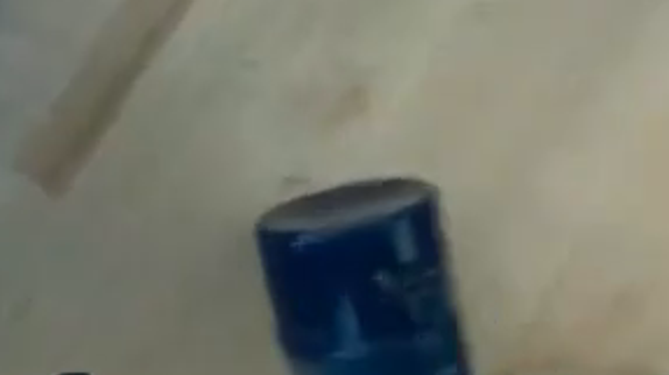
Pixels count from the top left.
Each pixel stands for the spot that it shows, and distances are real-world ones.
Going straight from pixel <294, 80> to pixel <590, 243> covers 8.5 cm.
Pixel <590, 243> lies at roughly 19.7 cm from the camera.
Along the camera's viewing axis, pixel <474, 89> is 19.2 cm out.
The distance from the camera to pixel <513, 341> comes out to 18.8 cm.
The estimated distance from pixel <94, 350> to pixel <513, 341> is 10.1 cm.
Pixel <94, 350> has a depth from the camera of 15.8 cm.
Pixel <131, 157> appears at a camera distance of 16.6 cm.
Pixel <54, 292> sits 15.7 cm from the camera.
